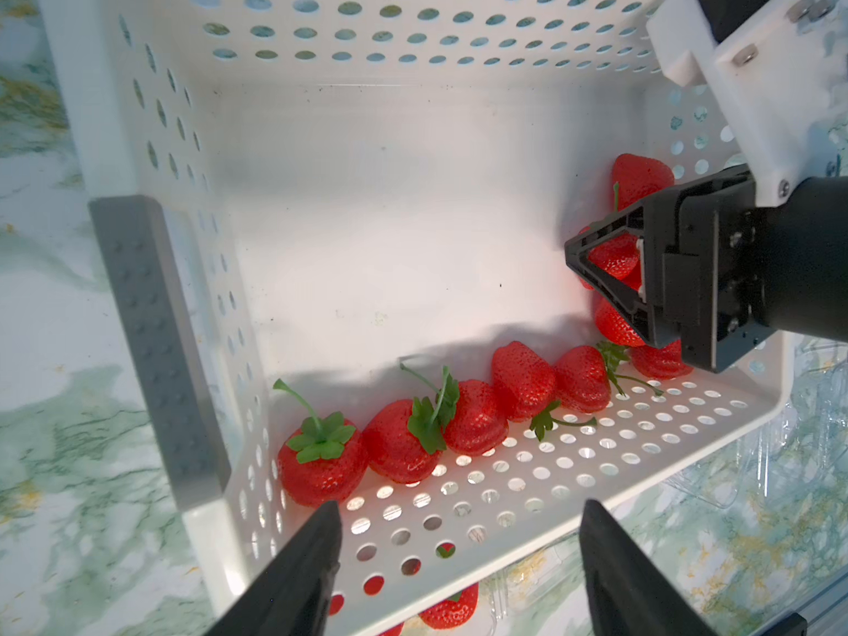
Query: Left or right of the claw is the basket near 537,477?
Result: Right.
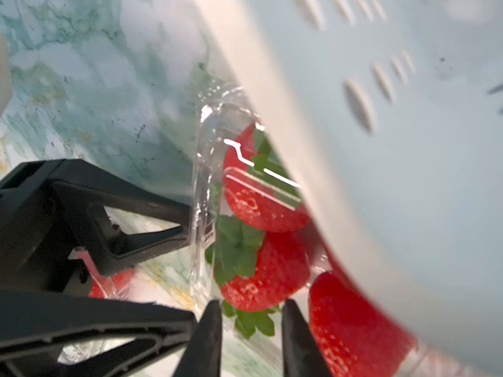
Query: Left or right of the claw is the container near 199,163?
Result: Left.
